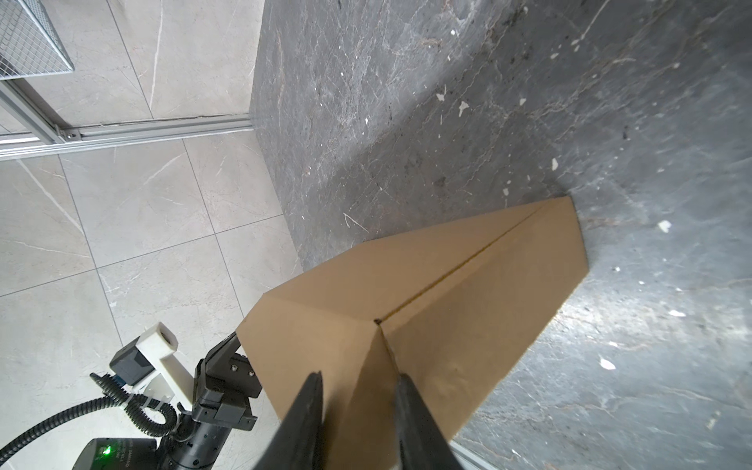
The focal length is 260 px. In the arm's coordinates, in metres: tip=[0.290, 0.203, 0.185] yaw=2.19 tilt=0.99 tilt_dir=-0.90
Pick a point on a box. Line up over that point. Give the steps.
Box: pixel (447, 293)
Where the gripper would land: (357, 386)
Offset right in the picture ≈ 0.000 m
Offset up in the picture ≈ 0.019 m
Picture right, in the arm's axes = (cos(yaw), sin(yaw)) = (cos(2.19), sin(2.19)) = (-0.580, 0.814)
Picture up, in the arm's axes = (-sin(yaw), cos(yaw)) = (-0.814, -0.580)
Move = offset right × picture right + offset up × picture up = 0.000 × (-0.580, 0.814) + 0.019 × (-0.814, -0.580) = (-0.015, -0.011) m
New position = tip + move = (0.290, 0.203) + (-0.015, -0.011) = (0.275, 0.192) m
Distance to move = √((-0.015)² + (-0.011)²) = 0.019 m
Lined up already (within 0.02 m)? 0.019 < 0.02, so yes
